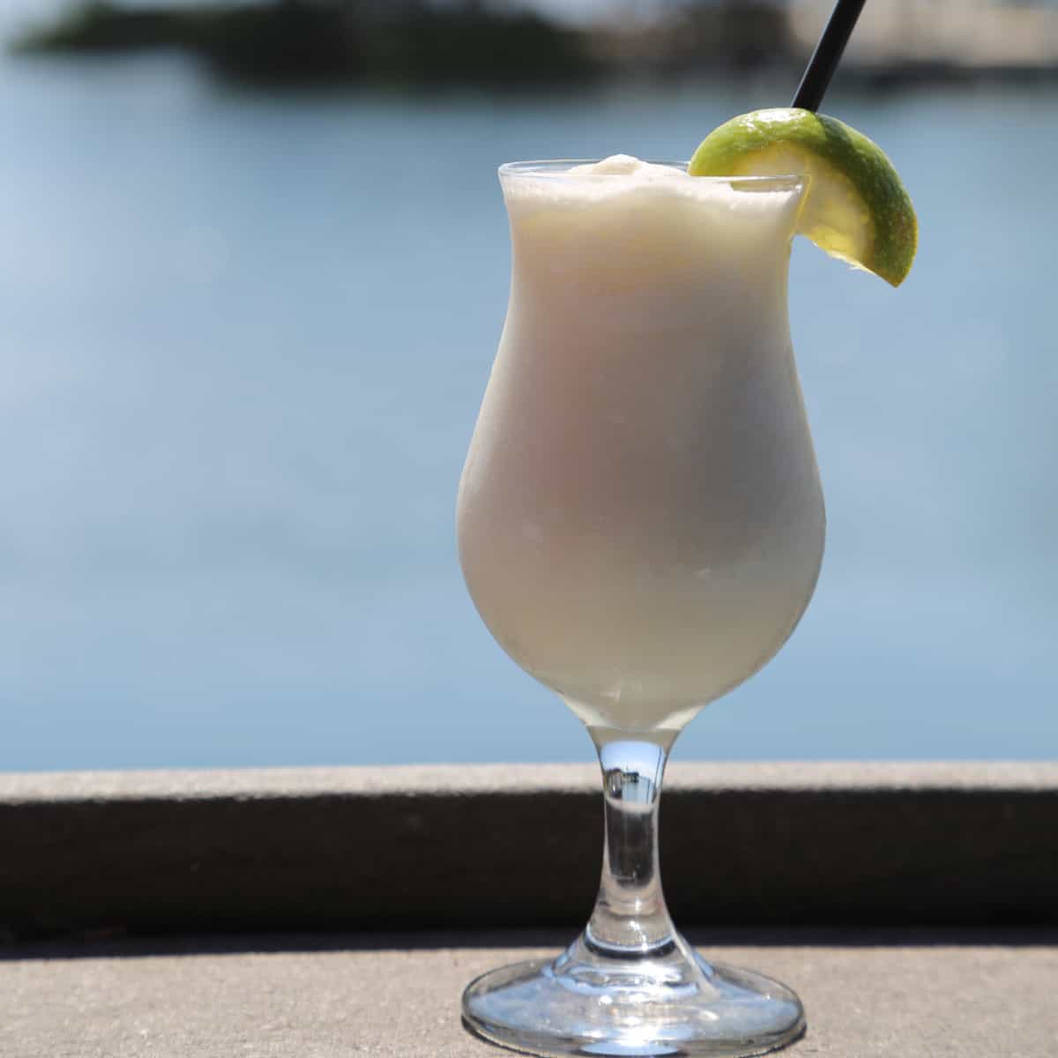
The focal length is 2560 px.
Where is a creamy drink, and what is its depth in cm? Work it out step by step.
Location: (644, 439)
Opposite edges: (640, 735), (649, 168)
Apparent size = sqrt((649 - 640)**2 + (735 - 168)**2) = 567 px
Actual size ~ 11.6 cm
Depth = focal length * actual size / apparent size = 2560 * 11.6 / 567 = 52.4 cm
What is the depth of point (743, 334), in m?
0.530
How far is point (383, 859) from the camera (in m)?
0.583
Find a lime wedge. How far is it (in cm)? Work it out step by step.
Location: (836, 184)
Opposite edges: (724, 122), (916, 245)
Apparent size = sqrt((916 - 724)**2 + (245 - 122)**2) = 228 px
Actual size ~ 4.8 cm
Depth = focal length * actual size / apparent size = 2560 * 4.8 / 228 = 53.9 cm
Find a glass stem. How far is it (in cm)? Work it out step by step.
Location: (630, 850)
Opposite edges: (626, 733), (630, 956)
Apparent size = sqrt((630 - 626)**2 + (956 - 733)**2) = 223 px
Actual size ~ 4.7 cm
Depth = focal length * actual size / apparent size = 2560 * 4.7 / 223 = 54.0 cm
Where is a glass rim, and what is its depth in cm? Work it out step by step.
Location: (566, 164)
Opposite edges: (501, 166), (803, 179)
Apparent size = sqrt((803 - 501)**2 + (179 - 166)**2) = 302 px
Actual size ~ 6.4 cm
Depth = focal length * actual size / apparent size = 2560 * 6.4 / 302 = 54.3 cm
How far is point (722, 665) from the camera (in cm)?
52.4
